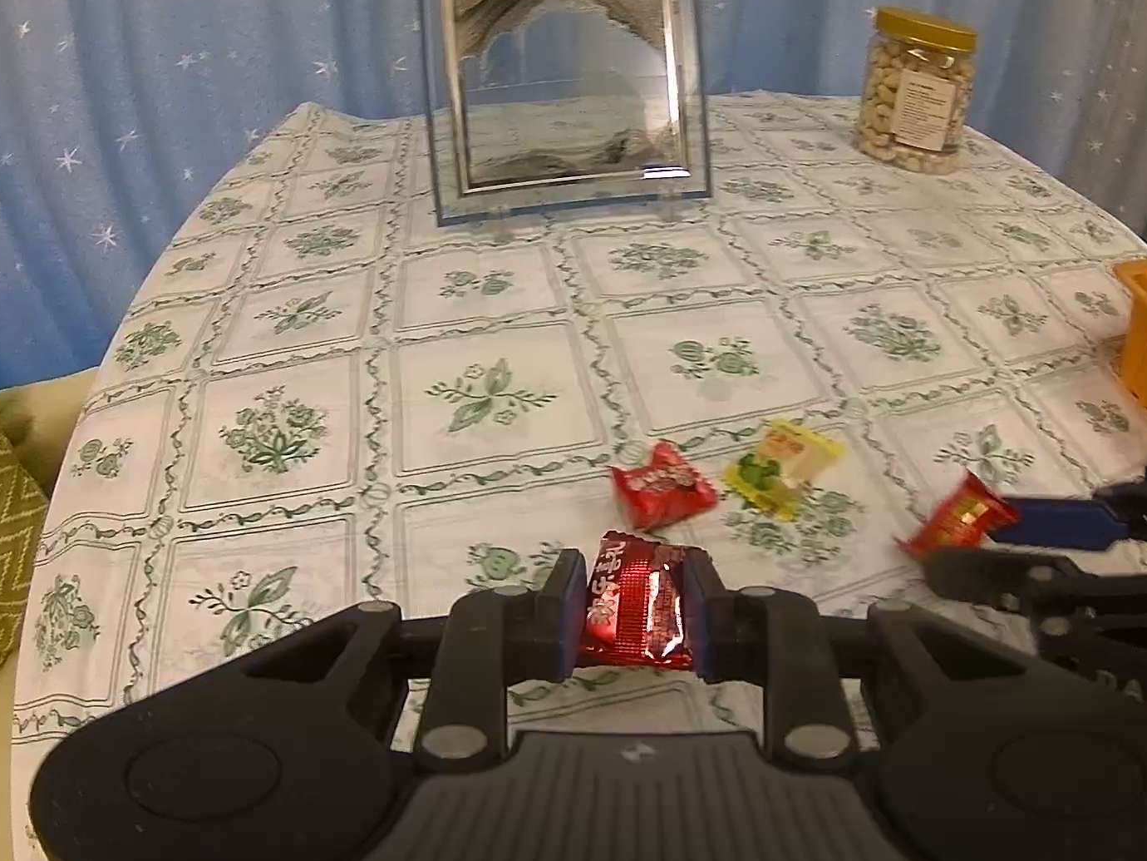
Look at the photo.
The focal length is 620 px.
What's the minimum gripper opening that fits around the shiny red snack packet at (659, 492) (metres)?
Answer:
0.031 metres
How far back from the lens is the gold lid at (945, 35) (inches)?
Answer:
15.8 inches
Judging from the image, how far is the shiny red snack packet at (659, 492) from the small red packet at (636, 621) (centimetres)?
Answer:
7.8 centimetres
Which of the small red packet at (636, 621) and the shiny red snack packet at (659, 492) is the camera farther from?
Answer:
The shiny red snack packet
